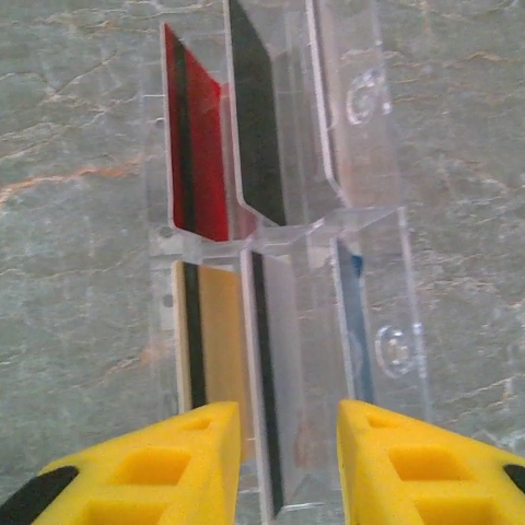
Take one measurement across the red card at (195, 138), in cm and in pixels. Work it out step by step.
True size: about 8.4 cm
Opposite edges: (191, 52), (200, 235)
Size in pixels = sqrt((200 - 191)^2 + (235 - 52)^2) = 183 px
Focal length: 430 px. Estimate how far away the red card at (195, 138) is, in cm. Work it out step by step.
Distance from the camera = focal length * true size / size in pixels = 430 * 8.4 / 183 = 19.7 cm
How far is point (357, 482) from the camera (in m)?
0.073
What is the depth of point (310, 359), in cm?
21.8
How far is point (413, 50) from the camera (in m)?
0.269
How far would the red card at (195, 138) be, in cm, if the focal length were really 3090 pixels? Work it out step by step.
Distance from the camera = focal length * true size / size in pixels = 3090 * 8.4 / 183 = 141.8 cm
